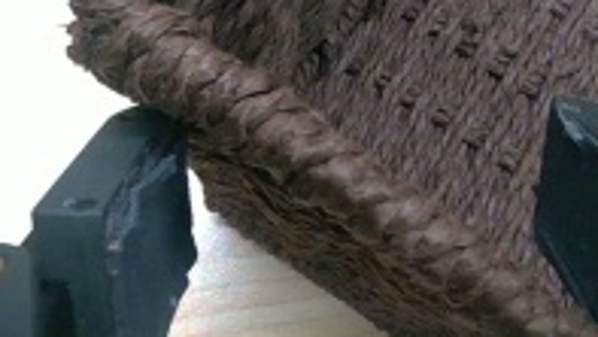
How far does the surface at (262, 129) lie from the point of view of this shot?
86 mm
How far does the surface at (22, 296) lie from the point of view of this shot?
71 mm
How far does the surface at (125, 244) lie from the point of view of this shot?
81 mm
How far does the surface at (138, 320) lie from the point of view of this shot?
87 mm
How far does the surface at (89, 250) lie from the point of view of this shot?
78 mm
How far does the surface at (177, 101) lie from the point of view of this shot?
91 mm
